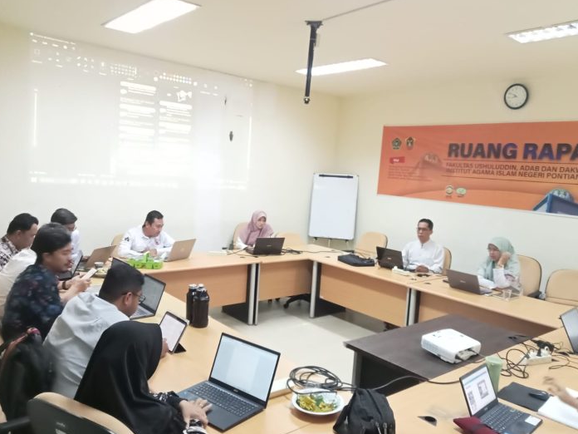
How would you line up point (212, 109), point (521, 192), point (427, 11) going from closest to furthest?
point (427, 11) < point (521, 192) < point (212, 109)

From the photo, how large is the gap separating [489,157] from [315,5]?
10.1ft

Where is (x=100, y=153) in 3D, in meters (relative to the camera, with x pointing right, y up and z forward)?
(-2.09, 0.70, 4.86)

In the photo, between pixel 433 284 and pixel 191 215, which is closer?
pixel 433 284

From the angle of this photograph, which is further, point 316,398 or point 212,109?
point 212,109

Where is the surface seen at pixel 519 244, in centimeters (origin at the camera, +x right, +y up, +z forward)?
(258, -30, 480)

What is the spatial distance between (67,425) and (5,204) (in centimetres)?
395

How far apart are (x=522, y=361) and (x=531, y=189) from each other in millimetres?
2976

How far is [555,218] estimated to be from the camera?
4.52 meters

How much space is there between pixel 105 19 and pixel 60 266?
2.46m

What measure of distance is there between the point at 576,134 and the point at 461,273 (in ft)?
6.70

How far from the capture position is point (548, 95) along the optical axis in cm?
456

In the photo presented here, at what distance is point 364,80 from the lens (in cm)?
545

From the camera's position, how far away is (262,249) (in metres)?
4.79

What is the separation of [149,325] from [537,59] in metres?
4.30

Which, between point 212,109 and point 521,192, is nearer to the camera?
point 521,192

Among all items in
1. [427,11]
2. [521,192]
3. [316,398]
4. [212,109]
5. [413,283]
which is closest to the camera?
[316,398]

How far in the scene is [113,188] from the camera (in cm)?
500

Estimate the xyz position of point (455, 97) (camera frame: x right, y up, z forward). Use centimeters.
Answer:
(207, 148, 535)

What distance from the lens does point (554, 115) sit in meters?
4.52

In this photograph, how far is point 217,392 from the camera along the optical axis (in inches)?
70.4

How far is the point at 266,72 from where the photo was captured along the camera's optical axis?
17.8ft

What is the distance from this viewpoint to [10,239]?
10.9 feet
